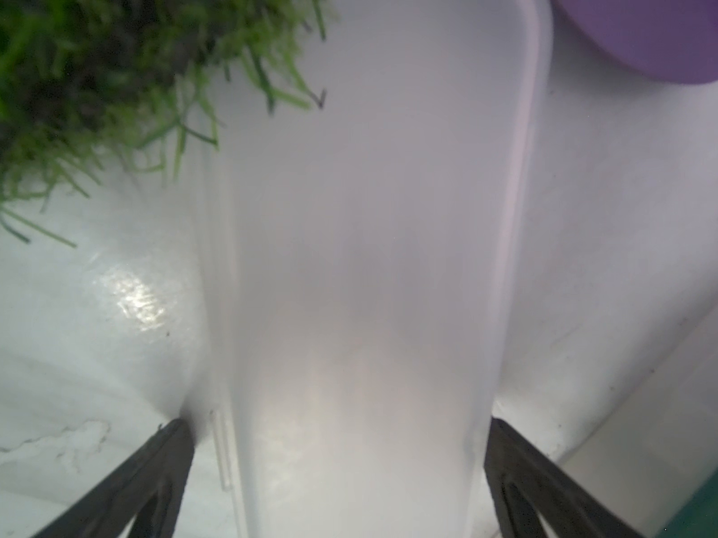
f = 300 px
tell me up or down in the wrist image to point at the frosted case located at x=359, y=279

up

What distance along the pointing axis separates the jaws from the frosted case located at x=359, y=279, in cm?

1.3

What is the lateral distance, with direction, from the gripper tips to the frosted case located at x=359, y=279, in cm? Positive means right.

0.5

